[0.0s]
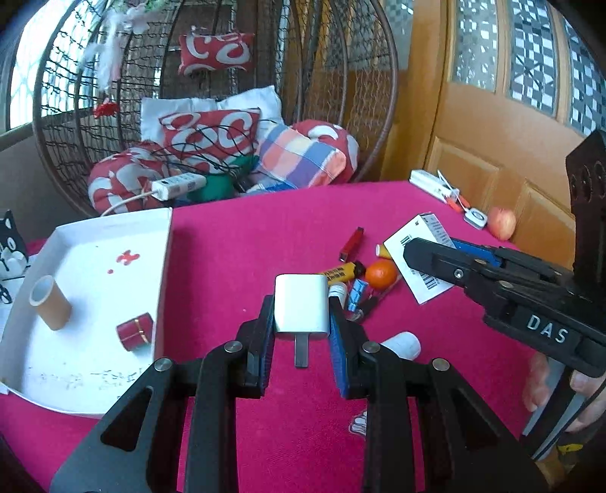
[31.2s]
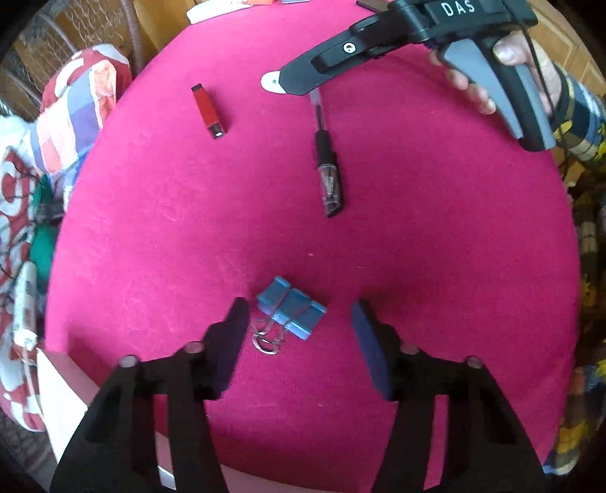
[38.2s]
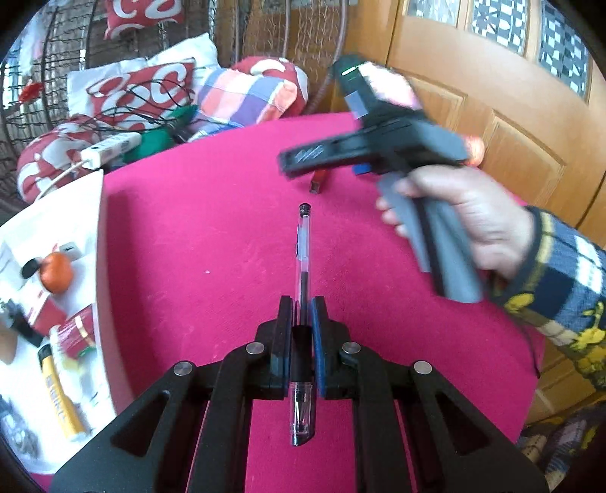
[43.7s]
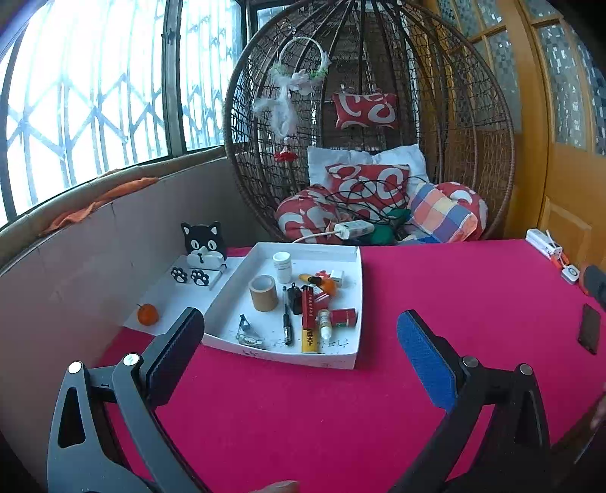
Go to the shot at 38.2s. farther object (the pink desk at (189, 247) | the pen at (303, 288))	the pink desk
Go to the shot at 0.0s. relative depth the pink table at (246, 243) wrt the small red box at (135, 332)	0.171 m
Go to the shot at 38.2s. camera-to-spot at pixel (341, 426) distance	0.116 m
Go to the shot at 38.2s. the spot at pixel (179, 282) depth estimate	0.170 m
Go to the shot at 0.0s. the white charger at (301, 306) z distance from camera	0.101 m
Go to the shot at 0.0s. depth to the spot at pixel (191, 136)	0.672 m
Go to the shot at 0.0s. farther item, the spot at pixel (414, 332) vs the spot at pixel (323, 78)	the spot at pixel (323, 78)
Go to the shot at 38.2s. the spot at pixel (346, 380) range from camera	0.066 m
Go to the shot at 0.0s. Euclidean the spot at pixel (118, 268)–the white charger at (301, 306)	0.302 m
